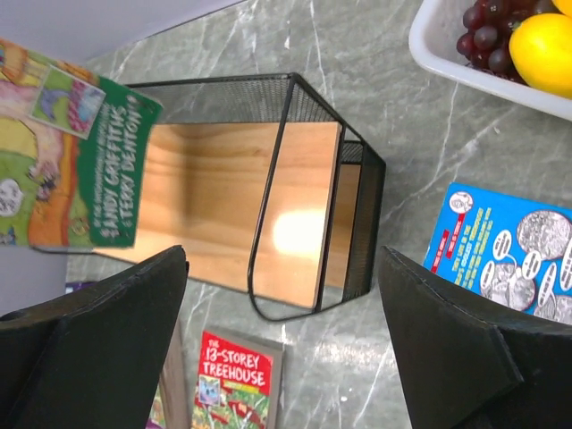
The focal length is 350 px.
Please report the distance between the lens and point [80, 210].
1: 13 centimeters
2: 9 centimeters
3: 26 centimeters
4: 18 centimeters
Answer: 3
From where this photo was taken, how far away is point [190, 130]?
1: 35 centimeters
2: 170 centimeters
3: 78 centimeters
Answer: 1
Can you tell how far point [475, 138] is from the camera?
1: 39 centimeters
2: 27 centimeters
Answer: 1
